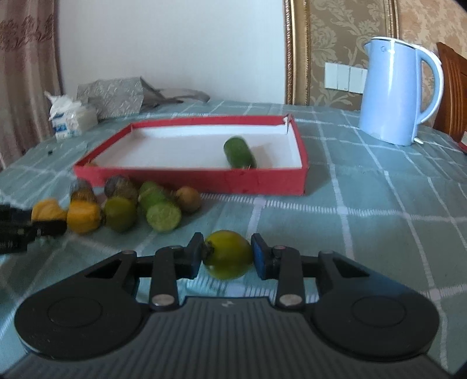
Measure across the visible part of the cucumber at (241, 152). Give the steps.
Actual span ~ 3.1 cm
Edge pixels: (227, 160), (249, 149)
Span in pixels = sqrt((249 - 227)**2 + (160 - 149)**2) = 25 px
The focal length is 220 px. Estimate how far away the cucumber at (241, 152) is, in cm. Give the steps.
Distance from the camera = focal length * actual span / span in pixels = 220 * 3.1 / 25 = 27.3 cm
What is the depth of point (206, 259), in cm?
12.0
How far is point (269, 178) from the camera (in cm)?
22.3
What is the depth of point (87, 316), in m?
0.042
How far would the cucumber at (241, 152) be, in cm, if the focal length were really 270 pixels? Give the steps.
Distance from the camera = focal length * actual span / span in pixels = 270 * 3.1 / 25 = 33.5 cm
